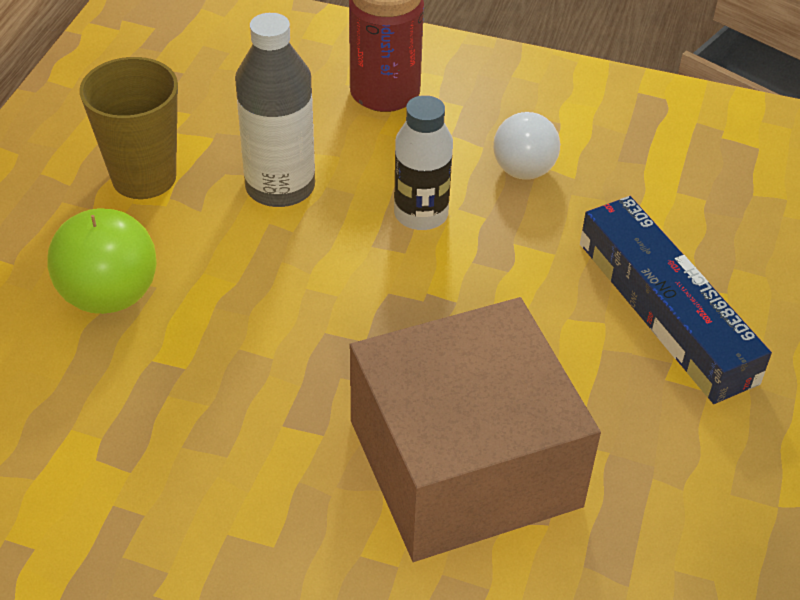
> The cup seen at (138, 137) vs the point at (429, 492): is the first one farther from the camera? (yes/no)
Yes.
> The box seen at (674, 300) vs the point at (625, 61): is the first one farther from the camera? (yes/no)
No.
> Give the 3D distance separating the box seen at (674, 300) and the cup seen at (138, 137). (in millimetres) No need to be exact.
Approx. 437 millimetres.
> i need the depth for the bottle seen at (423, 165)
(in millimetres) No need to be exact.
Approx. 1019 millimetres.
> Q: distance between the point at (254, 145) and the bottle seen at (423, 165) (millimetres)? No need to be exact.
Approx. 139 millimetres.
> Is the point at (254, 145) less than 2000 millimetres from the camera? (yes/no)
Yes.
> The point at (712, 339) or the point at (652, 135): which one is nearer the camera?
The point at (712, 339).
